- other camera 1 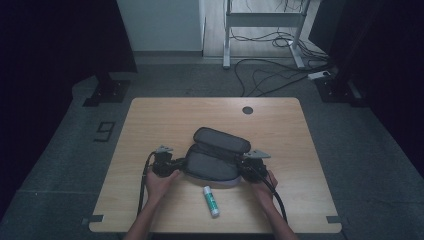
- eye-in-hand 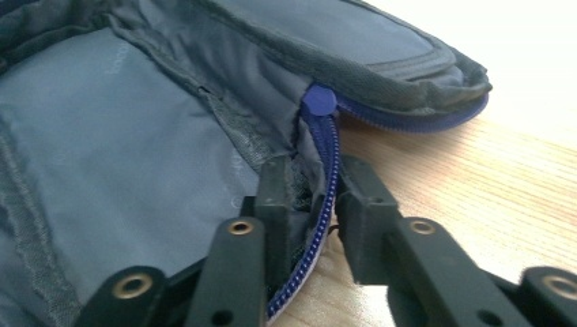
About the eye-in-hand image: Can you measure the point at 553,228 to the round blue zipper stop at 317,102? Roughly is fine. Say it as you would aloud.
Eleven centimetres

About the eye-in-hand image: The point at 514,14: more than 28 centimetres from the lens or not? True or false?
False

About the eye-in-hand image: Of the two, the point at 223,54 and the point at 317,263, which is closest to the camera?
The point at 317,263

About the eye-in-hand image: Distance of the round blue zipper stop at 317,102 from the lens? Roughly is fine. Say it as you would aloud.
Eleven centimetres

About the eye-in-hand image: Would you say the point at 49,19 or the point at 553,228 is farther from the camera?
The point at 49,19

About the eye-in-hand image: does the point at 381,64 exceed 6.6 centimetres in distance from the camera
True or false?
True

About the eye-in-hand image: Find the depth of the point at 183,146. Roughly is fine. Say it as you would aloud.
Fourteen centimetres

